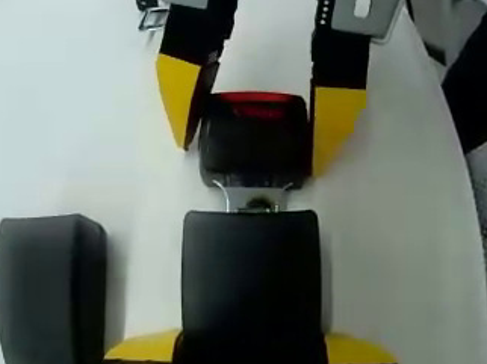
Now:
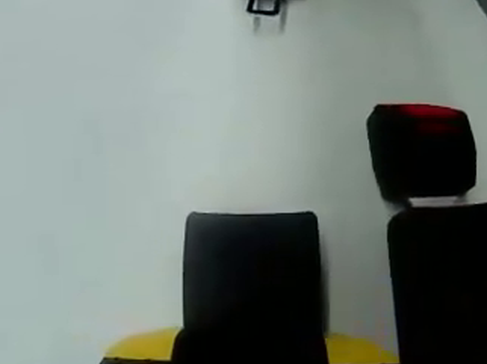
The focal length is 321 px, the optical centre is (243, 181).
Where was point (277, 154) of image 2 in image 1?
[104, 164]
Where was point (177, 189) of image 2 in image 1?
[27, 193]
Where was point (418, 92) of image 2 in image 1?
hidden
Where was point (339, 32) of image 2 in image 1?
hidden
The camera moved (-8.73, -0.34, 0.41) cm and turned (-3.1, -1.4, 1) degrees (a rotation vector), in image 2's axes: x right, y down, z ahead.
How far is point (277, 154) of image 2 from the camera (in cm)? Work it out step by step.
Same point in image 1: (104, 164)
Lens distortion: too large to triangulate
Depth by eye ≈ 15.7 cm
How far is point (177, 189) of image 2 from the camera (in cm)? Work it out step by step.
Same point in image 1: (27, 193)
Lens distortion: too large to triangulate
Depth by eye ≈ 15.1 cm
